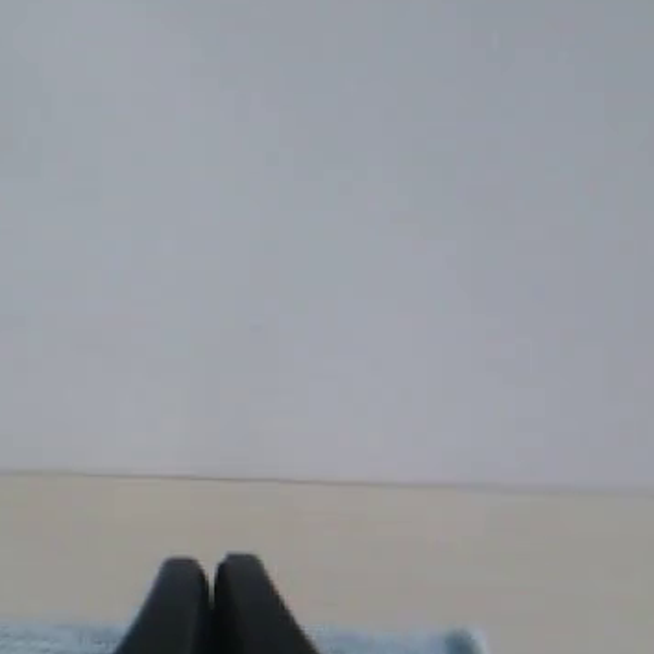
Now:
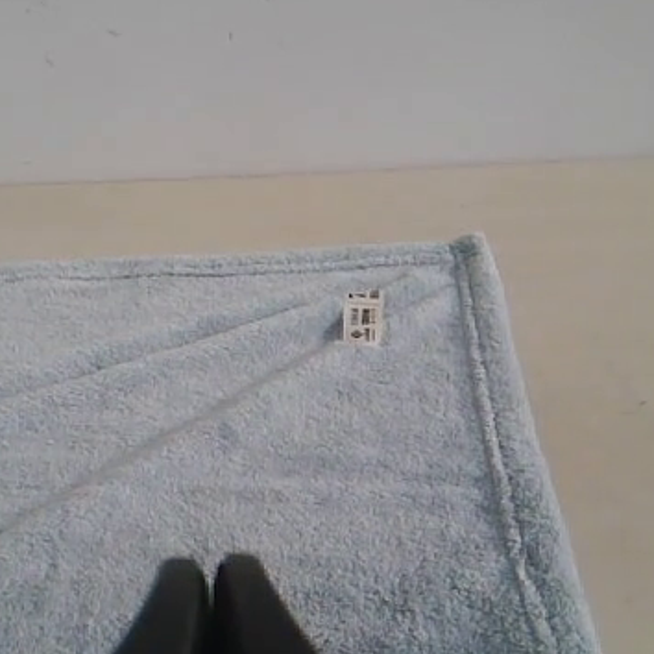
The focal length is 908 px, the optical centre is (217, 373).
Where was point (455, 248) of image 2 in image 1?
[451, 645]
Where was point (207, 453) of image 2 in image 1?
out of view
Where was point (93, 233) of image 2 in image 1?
[70, 574]
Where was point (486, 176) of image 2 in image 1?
[486, 526]
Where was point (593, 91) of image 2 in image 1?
[600, 454]
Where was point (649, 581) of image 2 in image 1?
out of view
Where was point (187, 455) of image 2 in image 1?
out of view
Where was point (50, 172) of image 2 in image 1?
[32, 472]
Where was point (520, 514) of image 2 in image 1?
out of view
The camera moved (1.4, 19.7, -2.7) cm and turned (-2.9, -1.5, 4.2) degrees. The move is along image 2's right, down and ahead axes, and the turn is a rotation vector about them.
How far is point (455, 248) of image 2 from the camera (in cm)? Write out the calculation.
In image 1: (451, 645)
Lens distortion: small
Corrected for the turn = (451, 645) rotated by (2.9, 1.5, -4.2) degrees = (491, 579)
Disparity in y = 579 - 248 = 331 px
Pixels from centre = 579 - 373 = 206 px
Depth = (focal length × move down - pixels from centre × move ahead) / disparity = (908 × 19.7 - 206 × (-2.7)) / 331 = (17887.6 - (-556.2)) / 331 = 18443.8 / 331 = 55.7 cm
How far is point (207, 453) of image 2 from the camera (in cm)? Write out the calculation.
In image 1: out of view, so can't triangulate
Depth ≈ 41.4 cm
